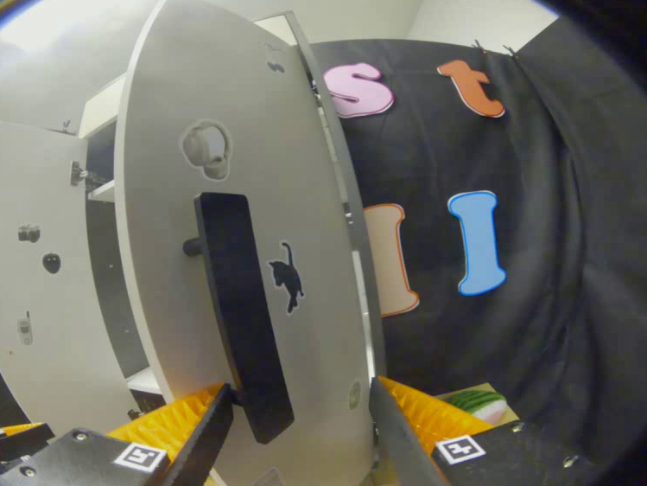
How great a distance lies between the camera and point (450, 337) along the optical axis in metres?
0.67

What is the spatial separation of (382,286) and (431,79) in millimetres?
734

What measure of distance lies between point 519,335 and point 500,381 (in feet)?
0.58

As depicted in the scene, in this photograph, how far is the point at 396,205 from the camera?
2.270 ft

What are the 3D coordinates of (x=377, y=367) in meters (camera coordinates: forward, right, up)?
(0.294, 0.069, -0.166)

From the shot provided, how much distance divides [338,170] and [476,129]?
630 mm

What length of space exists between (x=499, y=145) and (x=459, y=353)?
687mm

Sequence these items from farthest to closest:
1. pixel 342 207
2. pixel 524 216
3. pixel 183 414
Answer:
pixel 524 216 → pixel 342 207 → pixel 183 414

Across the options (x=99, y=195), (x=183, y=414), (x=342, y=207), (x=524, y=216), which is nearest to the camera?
(x=183, y=414)

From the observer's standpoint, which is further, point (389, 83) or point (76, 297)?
point (389, 83)

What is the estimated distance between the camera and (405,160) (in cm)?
68.8

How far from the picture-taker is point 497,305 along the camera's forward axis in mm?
645

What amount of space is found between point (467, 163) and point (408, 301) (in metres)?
0.46

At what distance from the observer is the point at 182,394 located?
0.10 metres

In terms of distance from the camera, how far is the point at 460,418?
0.273ft

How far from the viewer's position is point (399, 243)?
69.1 centimetres

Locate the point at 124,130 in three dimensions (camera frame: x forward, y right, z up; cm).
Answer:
(9.9, -9.4, 6.7)

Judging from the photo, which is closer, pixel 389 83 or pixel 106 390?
pixel 106 390

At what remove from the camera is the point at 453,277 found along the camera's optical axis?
0.67 metres

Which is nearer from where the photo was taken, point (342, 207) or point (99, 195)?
point (342, 207)

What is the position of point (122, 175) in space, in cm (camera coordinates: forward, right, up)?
(9.8, -8.9, 3.8)

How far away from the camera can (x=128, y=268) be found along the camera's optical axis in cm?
9.6

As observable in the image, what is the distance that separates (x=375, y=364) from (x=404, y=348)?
1.488 feet
